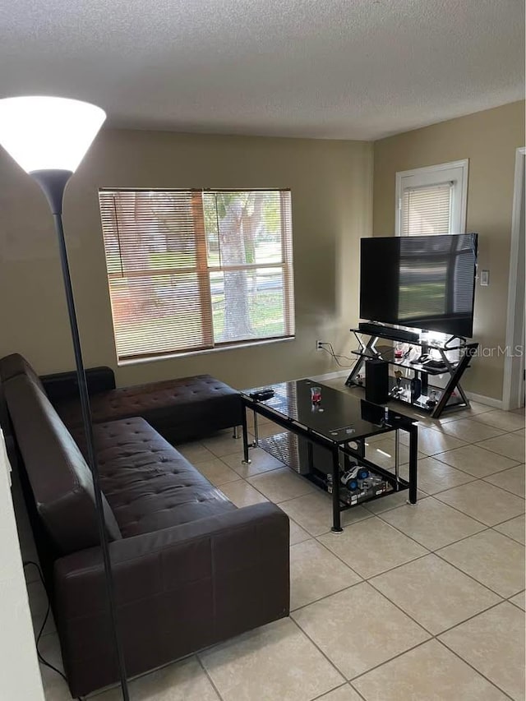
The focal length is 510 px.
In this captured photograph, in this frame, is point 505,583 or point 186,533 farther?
point 505,583

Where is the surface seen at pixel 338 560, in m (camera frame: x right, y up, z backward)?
(0.36, -1.02, -2.48)

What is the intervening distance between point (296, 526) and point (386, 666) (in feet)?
3.19

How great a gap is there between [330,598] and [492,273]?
122 inches

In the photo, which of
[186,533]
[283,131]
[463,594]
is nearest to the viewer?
[186,533]

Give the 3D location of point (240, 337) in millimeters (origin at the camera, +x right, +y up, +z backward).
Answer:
(-220, 128, -4973)

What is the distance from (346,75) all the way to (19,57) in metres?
1.74

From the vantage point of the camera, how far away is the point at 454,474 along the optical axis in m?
3.28

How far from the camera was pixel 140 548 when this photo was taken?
67.5 inches

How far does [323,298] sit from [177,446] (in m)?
2.28

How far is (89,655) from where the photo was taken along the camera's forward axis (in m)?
1.66

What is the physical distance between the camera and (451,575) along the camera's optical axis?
2.34 metres

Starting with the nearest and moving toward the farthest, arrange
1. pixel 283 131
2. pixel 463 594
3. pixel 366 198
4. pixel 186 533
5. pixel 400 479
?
pixel 186 533
pixel 463 594
pixel 400 479
pixel 283 131
pixel 366 198

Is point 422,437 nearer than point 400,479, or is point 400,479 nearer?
point 400,479

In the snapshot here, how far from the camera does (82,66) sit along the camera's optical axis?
2.63 m

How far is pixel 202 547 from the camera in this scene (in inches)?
70.0

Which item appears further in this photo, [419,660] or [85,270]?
[85,270]

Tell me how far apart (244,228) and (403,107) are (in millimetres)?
1697

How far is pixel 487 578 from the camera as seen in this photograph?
230cm

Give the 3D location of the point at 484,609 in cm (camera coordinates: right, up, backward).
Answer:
(92, -108, -212)

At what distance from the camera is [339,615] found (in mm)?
2119

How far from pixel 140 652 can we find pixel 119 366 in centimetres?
297

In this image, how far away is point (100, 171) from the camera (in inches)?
162
